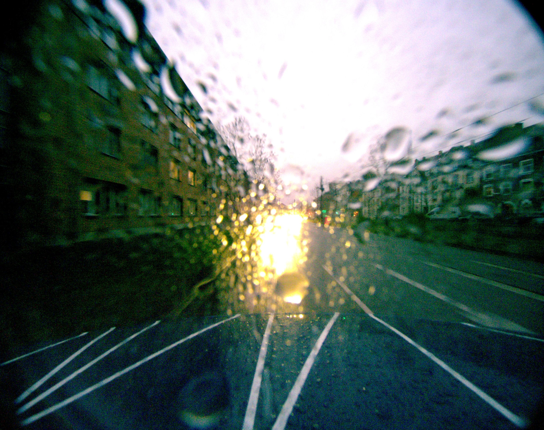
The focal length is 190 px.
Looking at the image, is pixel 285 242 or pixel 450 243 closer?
pixel 450 243

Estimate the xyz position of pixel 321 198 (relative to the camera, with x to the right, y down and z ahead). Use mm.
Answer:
(10230, -3996, 40492)

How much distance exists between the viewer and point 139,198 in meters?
13.9

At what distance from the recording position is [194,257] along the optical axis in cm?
682

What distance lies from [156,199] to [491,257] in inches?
775

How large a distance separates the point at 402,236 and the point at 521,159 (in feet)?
130

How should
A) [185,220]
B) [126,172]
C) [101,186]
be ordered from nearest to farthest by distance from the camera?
1. [101,186]
2. [126,172]
3. [185,220]

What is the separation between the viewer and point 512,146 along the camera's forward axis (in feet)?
108

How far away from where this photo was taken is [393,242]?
1088 cm

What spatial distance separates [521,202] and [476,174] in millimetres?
9305

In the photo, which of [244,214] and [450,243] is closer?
[450,243]

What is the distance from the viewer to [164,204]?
16403 millimetres

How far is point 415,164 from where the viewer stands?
61572 mm

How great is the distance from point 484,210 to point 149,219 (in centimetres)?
5568

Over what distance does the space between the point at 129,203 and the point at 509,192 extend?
54.7m

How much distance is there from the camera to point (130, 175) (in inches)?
495

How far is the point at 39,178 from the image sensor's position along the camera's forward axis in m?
7.75

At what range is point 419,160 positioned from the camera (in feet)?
201

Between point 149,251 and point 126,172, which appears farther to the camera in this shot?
point 126,172

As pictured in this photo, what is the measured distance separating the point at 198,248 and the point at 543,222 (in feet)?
116

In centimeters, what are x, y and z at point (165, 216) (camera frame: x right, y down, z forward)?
(-942, -4, 1681)

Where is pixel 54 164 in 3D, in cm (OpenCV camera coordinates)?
(-945, -225, 825)

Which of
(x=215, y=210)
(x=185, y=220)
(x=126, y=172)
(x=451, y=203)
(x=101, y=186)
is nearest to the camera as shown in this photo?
(x=101, y=186)
